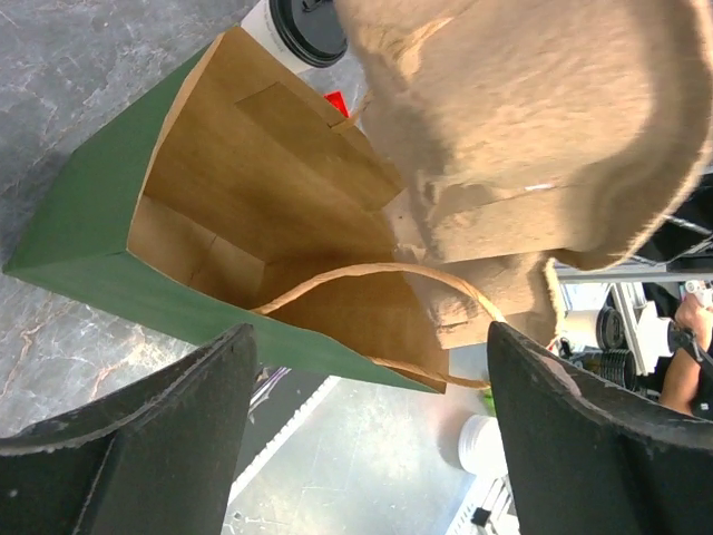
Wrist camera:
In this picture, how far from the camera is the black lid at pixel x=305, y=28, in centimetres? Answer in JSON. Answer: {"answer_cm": 43.3}
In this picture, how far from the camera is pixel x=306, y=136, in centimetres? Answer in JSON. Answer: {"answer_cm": 27.4}
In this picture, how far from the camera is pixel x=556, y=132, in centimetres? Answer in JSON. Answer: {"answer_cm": 9.2}
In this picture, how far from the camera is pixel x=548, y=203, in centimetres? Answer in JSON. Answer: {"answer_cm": 11.6}
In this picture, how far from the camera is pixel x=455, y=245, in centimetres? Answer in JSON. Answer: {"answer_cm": 13.6}
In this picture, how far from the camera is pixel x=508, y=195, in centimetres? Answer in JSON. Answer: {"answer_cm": 11.6}
